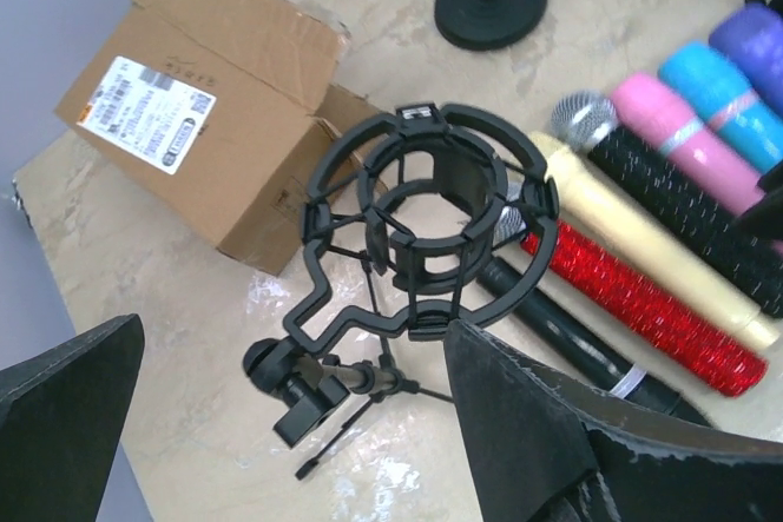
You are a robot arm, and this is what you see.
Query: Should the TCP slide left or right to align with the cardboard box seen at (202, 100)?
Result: Left.
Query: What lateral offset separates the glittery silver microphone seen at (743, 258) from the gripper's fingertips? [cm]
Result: 32.6 cm right.
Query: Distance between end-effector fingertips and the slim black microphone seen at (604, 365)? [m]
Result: 0.333 m.
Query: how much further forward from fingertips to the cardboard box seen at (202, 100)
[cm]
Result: 29.8 cm.
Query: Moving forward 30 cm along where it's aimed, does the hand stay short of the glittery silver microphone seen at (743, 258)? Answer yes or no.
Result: No.
